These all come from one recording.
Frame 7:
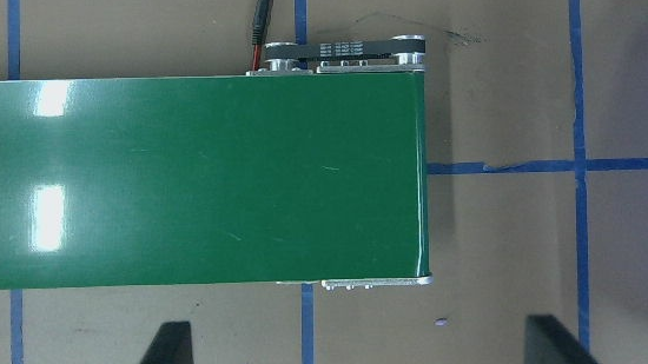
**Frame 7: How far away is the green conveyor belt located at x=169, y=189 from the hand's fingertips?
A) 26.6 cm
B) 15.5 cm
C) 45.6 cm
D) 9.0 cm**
A

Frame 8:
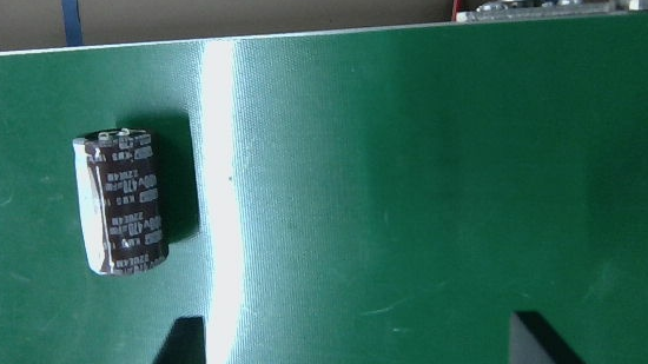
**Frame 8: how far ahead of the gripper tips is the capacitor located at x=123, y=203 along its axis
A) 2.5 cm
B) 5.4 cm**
B

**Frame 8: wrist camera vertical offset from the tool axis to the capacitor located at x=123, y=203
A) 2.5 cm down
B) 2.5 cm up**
B

